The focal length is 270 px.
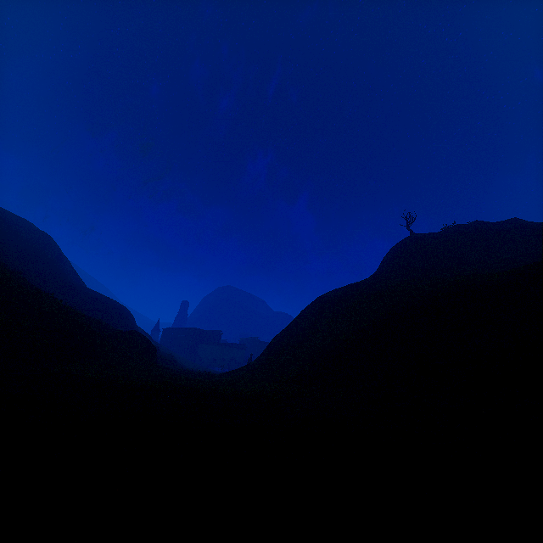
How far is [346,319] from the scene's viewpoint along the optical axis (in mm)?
21938

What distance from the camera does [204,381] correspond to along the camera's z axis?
20484mm

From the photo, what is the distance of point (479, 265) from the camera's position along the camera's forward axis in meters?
25.5

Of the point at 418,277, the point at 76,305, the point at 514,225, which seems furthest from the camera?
the point at 76,305

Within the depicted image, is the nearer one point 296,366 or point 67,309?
point 296,366

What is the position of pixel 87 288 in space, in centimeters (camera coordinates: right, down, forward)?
(-3366, 319, 4975)

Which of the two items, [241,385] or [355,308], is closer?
[241,385]

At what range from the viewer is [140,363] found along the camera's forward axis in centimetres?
2220

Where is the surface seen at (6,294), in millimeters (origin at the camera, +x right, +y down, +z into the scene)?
(-15854, 1395, 16234)

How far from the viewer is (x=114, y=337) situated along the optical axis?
24.2 m

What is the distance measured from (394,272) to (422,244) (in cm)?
688

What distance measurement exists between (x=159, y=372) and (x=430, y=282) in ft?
73.9

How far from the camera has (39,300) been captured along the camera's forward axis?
18594mm

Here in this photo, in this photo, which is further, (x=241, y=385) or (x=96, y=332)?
(x=96, y=332)

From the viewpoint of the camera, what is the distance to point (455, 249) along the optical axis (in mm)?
30875

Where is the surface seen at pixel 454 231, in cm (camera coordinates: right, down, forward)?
(2292, -505, 3403)

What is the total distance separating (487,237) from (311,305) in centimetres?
2174

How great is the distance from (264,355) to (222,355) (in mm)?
52586

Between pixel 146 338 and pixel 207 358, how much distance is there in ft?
179

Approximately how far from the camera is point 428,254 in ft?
106

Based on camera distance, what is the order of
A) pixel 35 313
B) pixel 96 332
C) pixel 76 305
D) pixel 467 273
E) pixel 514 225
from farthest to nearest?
pixel 76 305, pixel 514 225, pixel 467 273, pixel 96 332, pixel 35 313

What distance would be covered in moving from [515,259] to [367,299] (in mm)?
14776

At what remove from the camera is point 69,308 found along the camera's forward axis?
839 inches
